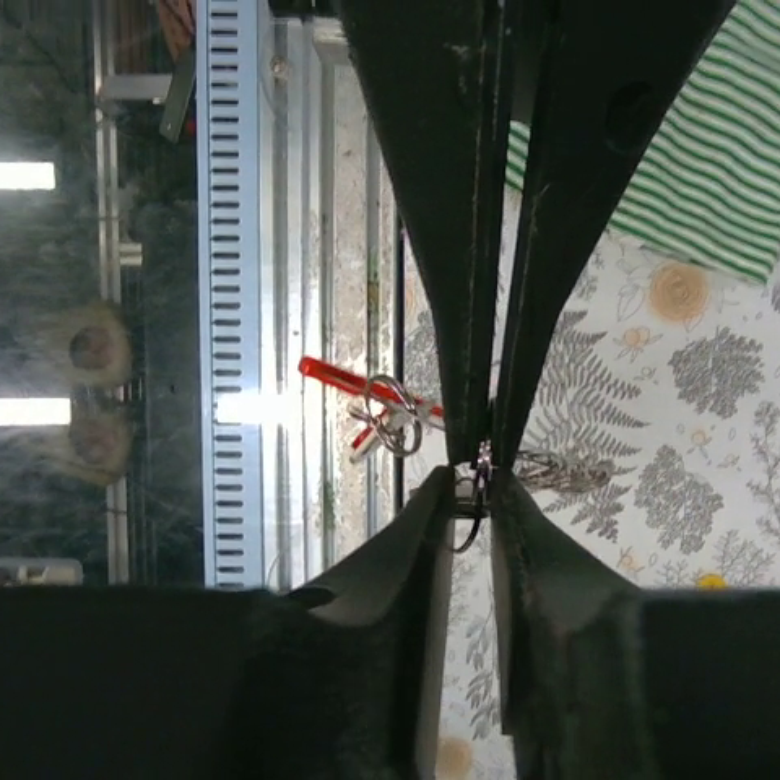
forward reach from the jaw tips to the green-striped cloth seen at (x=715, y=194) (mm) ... 277
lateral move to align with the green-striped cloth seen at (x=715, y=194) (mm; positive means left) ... -152
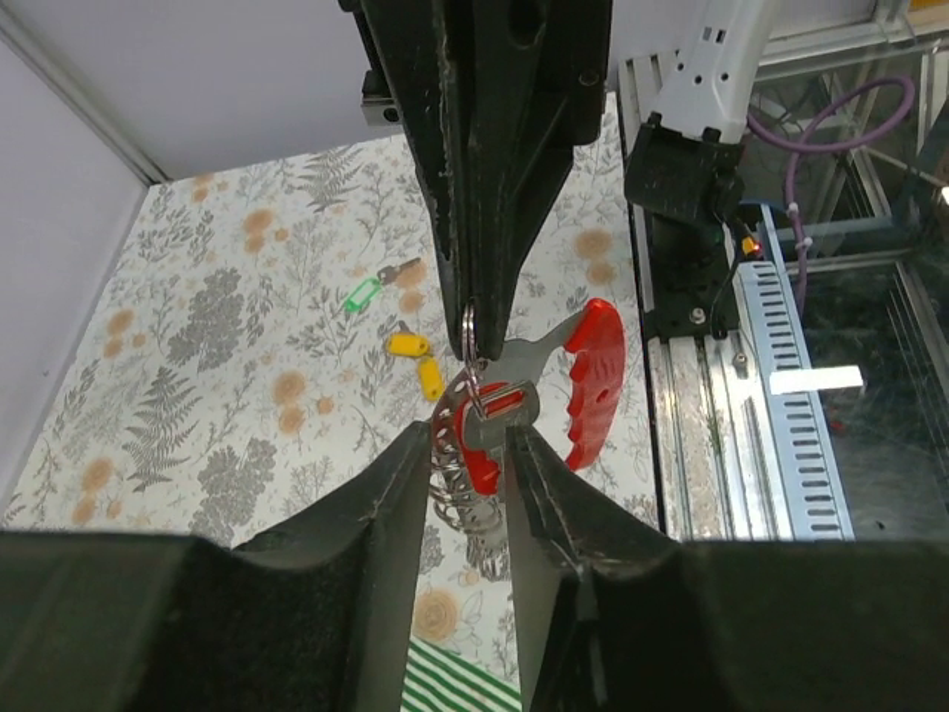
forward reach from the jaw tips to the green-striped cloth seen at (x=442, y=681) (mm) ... 10
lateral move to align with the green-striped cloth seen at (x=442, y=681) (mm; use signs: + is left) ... 23
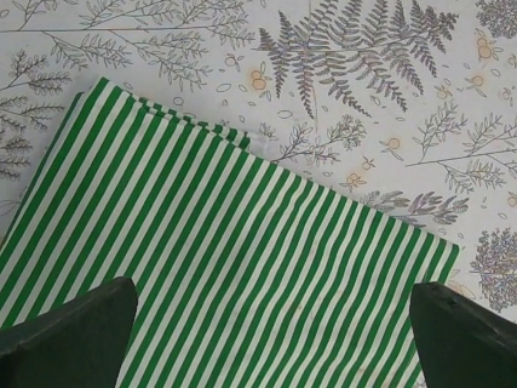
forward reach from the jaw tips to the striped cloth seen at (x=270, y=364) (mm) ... 50
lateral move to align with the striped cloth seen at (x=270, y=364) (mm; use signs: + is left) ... 4
